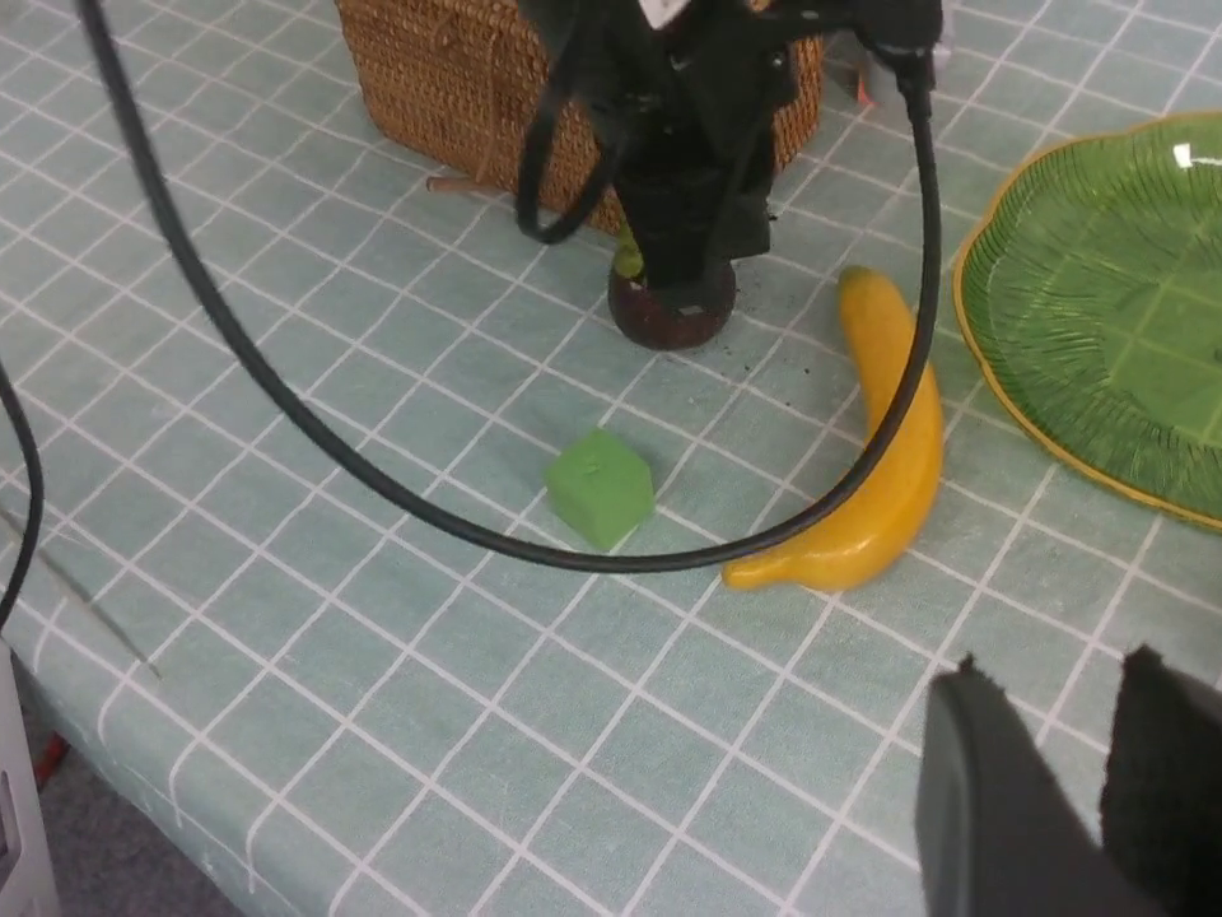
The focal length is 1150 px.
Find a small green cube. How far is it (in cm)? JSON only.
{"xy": [598, 489], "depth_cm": 50.6}
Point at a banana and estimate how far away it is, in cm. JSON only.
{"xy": [891, 457], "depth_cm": 49.8}
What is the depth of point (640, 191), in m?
0.396
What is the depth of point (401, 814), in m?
0.467
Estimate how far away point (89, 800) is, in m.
1.313
